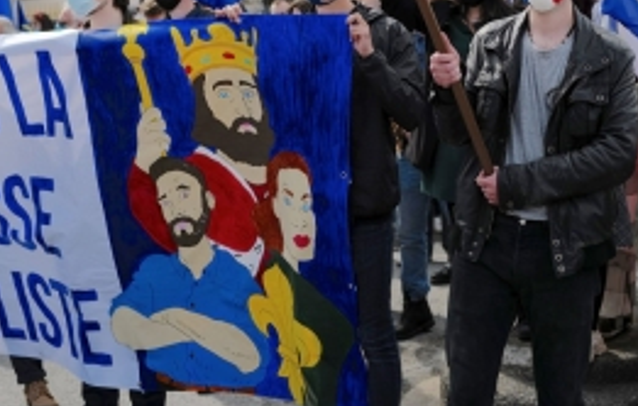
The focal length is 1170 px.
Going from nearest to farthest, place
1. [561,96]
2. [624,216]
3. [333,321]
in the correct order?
[561,96], [333,321], [624,216]

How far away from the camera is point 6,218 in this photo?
16.3 feet

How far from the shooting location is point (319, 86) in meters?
4.23

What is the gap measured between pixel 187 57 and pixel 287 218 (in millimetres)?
723

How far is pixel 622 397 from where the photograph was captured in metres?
4.64

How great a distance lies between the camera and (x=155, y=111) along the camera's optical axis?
14.9 ft

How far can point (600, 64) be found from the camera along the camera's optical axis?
3401 millimetres

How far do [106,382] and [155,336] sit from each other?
301 mm

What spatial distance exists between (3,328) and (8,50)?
1.17 meters

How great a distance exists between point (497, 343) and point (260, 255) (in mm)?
1180

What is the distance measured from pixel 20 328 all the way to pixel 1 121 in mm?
866

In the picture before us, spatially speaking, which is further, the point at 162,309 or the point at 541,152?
the point at 162,309

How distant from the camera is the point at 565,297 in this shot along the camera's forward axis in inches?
136

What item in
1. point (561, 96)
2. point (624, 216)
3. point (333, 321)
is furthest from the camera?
point (624, 216)

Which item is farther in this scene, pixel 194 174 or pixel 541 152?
pixel 194 174

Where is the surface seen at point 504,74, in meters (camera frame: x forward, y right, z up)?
(3.52, 0.57, 0.39)

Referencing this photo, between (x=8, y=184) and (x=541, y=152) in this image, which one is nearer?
(x=541, y=152)

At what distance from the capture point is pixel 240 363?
14.7 ft

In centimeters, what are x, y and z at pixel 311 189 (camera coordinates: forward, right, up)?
(428, -2, 5)

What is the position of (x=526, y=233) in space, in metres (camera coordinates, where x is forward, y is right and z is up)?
(3.44, 0.62, -0.09)

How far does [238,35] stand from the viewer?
4.35 m

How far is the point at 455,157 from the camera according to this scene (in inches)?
226

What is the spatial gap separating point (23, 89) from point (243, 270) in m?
1.21
